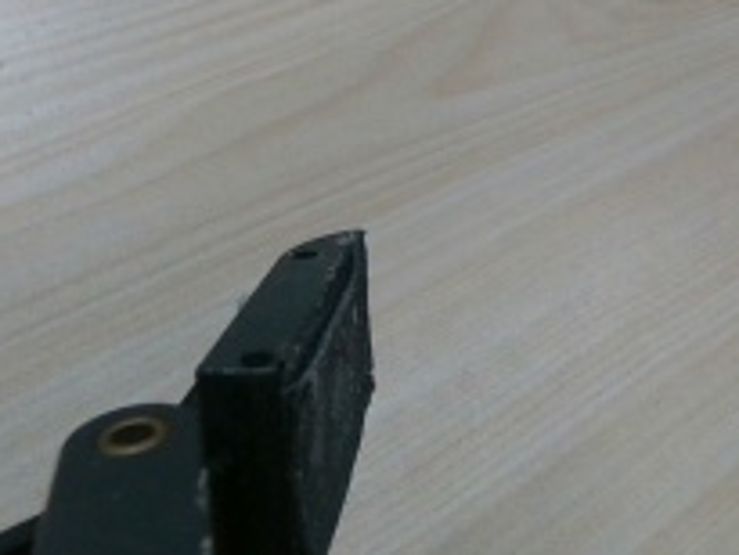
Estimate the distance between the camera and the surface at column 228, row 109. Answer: Roughly 23.4 cm.
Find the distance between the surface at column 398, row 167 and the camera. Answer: The depth is 22.6 cm.
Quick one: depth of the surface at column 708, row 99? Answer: About 25.6 cm.
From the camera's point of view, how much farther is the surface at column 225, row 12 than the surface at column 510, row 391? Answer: By about 6.9 cm.
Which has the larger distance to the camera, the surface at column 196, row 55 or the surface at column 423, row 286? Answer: The surface at column 196, row 55, I'd say.
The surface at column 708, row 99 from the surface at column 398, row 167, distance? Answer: About 11.8 cm.
